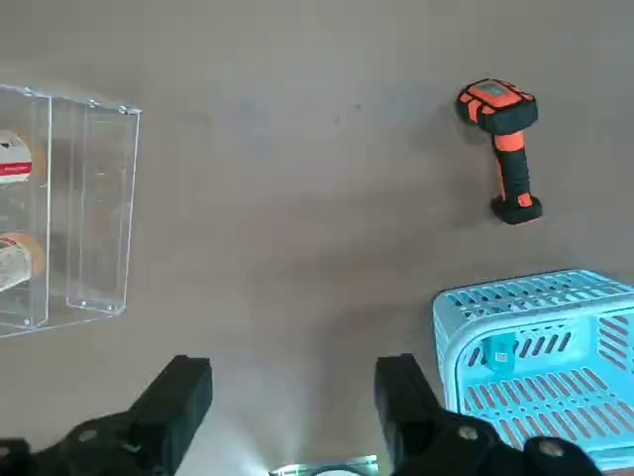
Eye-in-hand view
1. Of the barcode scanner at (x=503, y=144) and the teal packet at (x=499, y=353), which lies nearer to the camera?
the barcode scanner
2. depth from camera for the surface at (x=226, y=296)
0.609 metres
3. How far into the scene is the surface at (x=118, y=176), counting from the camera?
0.557 metres
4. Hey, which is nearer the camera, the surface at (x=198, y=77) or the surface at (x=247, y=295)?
the surface at (x=198, y=77)
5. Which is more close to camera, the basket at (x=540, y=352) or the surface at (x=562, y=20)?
the surface at (x=562, y=20)
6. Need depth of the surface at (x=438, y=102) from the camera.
0.536 metres
